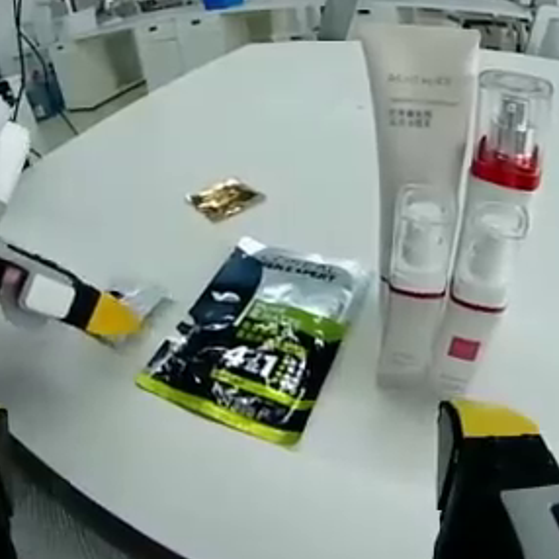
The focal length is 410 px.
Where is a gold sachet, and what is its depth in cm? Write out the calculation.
Location: (223, 202)
Endpoints: (199, 210), (255, 187)
Size in the image = sqrt((255 - 199)**2 + (210 - 187)**2) = 61 px
Physical size ~ 6.5 cm
Depth = focal length * physical size / size in the image = 410 * 6.5 / 61 = 43.7 cm
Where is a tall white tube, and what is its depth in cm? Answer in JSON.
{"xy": [417, 131], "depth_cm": 18.7}
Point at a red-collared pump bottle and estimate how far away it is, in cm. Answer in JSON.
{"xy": [495, 217], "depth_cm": 14.6}
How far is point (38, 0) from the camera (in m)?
3.37
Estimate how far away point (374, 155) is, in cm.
45.3
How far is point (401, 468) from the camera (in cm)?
17.2
